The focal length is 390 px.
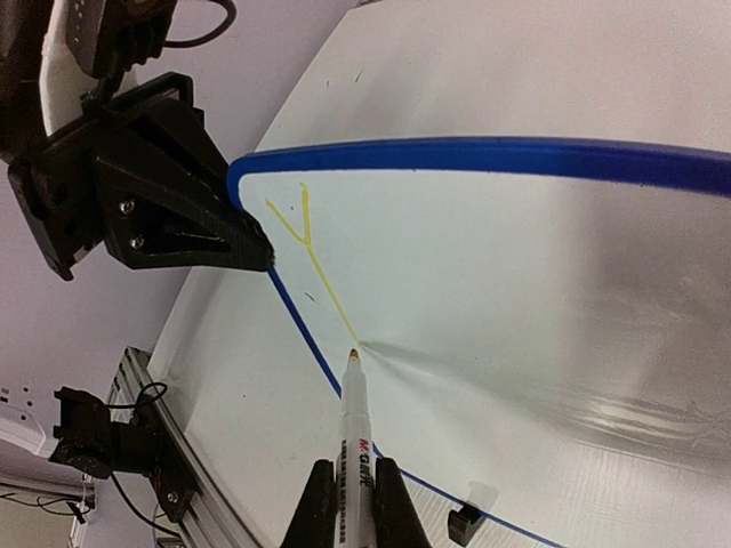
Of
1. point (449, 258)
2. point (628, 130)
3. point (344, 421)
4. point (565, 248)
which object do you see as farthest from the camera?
point (628, 130)

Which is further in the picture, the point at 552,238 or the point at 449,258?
the point at 449,258

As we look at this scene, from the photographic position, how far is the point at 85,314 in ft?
1.61

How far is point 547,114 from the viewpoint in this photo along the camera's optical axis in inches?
11.29

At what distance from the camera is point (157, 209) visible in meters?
0.15

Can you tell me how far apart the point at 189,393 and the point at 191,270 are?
0.20 metres

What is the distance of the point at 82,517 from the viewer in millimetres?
510

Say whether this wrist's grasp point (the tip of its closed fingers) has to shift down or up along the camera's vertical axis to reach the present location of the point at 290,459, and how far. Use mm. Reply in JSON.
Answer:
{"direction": "down", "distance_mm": 112}

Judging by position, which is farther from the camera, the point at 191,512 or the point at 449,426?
the point at 191,512

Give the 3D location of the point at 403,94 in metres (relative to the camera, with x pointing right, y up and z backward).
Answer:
(0.053, 0.205, -0.410)

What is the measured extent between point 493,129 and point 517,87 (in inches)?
2.14

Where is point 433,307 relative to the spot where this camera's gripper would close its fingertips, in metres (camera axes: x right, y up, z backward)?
(0.018, 0.043, -0.007)

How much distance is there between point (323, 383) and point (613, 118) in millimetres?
326

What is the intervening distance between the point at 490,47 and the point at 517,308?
0.39 metres

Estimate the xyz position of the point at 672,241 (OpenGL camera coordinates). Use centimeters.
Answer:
(5.0, 0.5, -4.8)

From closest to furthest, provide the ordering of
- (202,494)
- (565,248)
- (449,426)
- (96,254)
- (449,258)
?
(565,248) < (449,258) < (449,426) < (202,494) < (96,254)

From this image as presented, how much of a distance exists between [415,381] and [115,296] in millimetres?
543

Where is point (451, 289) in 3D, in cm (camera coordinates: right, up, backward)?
(2.3, -0.3, -9.2)

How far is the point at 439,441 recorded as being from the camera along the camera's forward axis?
16.1 cm

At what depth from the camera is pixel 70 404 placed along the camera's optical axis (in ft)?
1.09

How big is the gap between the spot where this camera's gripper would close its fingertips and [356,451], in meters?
0.006

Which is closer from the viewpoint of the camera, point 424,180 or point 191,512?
point 424,180

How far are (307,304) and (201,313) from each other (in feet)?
1.30

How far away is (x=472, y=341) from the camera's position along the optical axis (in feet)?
0.33

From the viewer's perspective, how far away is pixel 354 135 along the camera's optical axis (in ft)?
1.43

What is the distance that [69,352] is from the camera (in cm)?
48.6

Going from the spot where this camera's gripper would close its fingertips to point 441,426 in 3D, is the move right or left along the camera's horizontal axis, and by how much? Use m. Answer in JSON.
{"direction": "right", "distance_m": 0.032}
